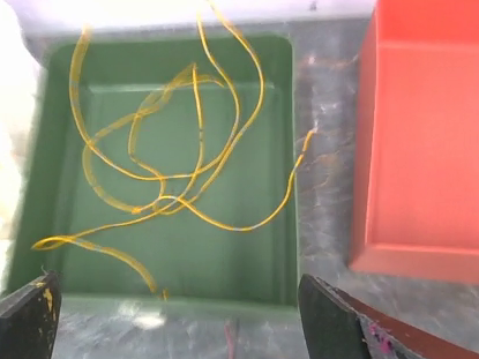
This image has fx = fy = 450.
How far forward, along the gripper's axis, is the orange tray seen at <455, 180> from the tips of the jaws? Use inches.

6.0

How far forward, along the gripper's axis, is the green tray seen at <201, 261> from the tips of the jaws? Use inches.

4.4

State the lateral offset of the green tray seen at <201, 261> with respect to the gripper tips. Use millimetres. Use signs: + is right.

+15

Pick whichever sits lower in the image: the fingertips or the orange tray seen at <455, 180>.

the fingertips

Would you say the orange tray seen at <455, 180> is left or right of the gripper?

right

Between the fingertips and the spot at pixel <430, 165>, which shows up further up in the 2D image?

the spot at pixel <430, 165>

